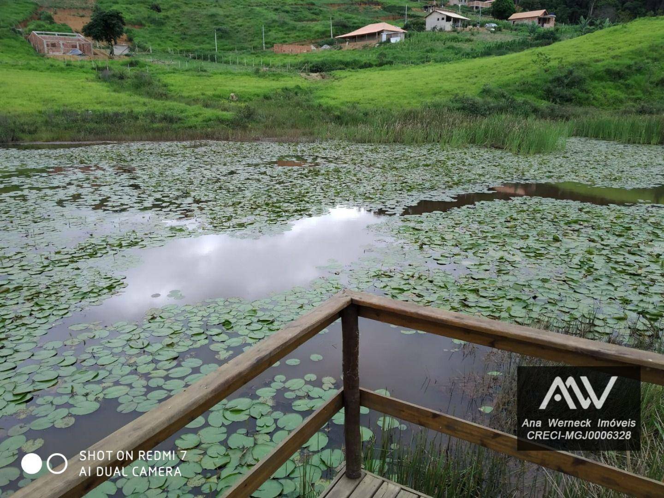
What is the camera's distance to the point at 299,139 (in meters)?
15.9

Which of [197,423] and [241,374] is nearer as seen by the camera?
[241,374]

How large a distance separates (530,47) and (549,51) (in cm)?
974

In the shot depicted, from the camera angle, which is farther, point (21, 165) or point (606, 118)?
point (606, 118)

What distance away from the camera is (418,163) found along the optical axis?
37.0 ft

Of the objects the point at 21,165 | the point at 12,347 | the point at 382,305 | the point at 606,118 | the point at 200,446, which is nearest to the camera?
the point at 382,305

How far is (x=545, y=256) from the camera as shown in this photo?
5.27 meters

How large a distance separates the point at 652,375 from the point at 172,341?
321cm

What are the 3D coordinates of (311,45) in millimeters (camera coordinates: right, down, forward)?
(-2237, -21710, 48344)

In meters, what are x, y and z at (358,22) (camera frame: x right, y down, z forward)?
(3.24, -28.11, 56.34)

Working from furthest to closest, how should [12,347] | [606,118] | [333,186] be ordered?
1. [606,118]
2. [333,186]
3. [12,347]

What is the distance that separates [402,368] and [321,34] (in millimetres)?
54179

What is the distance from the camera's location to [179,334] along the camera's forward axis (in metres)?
3.75

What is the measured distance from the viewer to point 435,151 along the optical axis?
13.0m

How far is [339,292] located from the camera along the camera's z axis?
1845 millimetres

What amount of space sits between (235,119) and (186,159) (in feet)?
22.2

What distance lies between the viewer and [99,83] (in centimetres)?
2444

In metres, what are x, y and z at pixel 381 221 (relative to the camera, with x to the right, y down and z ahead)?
(0.75, -0.42, 6.89)

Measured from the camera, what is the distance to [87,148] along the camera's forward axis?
14.0 m

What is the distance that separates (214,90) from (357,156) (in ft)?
46.3

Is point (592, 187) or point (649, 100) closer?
point (592, 187)

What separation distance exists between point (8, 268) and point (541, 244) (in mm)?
6190

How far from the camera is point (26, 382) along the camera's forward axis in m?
3.13
